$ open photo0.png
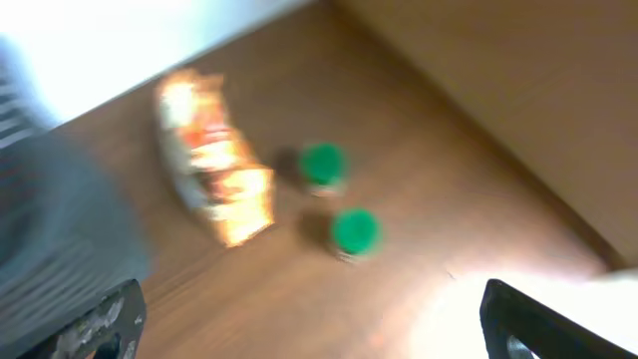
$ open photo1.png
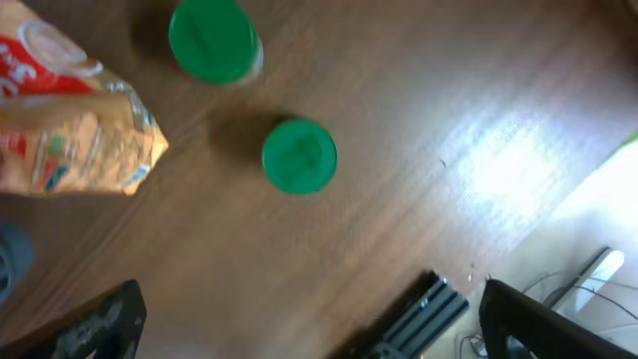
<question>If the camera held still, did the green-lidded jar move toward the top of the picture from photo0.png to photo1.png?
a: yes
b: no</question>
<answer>a</answer>
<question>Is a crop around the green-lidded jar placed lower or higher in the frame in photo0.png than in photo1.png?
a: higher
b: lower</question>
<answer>b</answer>
